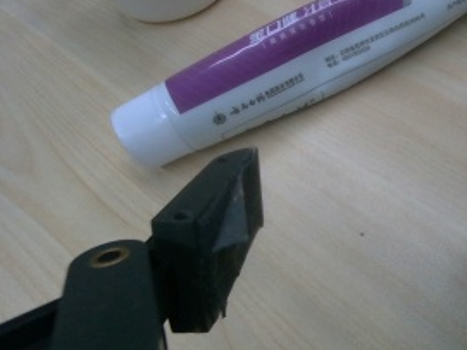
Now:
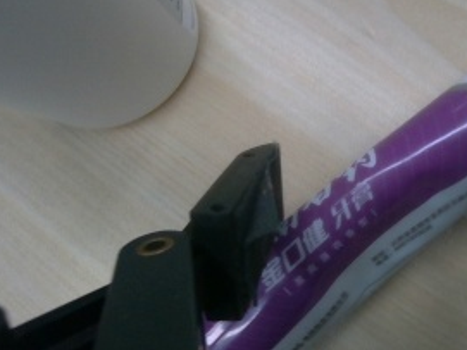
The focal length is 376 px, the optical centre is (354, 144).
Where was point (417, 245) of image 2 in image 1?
[361, 62]
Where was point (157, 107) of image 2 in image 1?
[196, 15]
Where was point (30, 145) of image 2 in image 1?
[102, 36]
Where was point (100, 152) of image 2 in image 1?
[151, 38]
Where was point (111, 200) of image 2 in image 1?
[151, 64]
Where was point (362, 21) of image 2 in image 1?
out of view
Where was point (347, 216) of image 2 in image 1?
[312, 15]
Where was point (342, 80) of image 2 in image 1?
hidden
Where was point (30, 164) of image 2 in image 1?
[99, 45]
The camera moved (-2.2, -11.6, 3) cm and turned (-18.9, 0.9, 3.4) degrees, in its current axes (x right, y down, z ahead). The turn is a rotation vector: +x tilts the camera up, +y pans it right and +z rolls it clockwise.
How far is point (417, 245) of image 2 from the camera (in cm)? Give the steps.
In image 1: (361, 62)
Lens distortion: small
Corrected for the turn = (361, 62) rotated by (18.9, -0.9, -3.4) degrees = (346, -84)
Shift in y = -84 − 245 = -329 px
Pixels from centre = -84 − 144 = -228 px
Depth = (focal length × move down − pixels from centre × move ahead) ÷ shift = (376 × (-11.6) − (-228) × 3) ÷ (-329) = (-4361.6 − (-684)) ÷ (-329) = -3677.6 ÷ (-329) = 11.2 cm
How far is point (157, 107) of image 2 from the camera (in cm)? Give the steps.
In image 1: (196, 15)
Lens distortion: small
Corrected for the turn = (196, 15) rotated by (18.9, -0.9, -3.4) degrees = (145, -137)
Shift in y = -137 − 107 = -244 px
Pixels from centre = -137 − 144 = -281 px
Depth = (focal length × move down − pixels from centre × move ahead) ÷ shift = (376 × (-11.6) − (-281) × 3) ÷ (-244) = (-4361.6 − (-843)) ÷ (-244) = -3518.6 ÷ (-244) = 14.4 cm
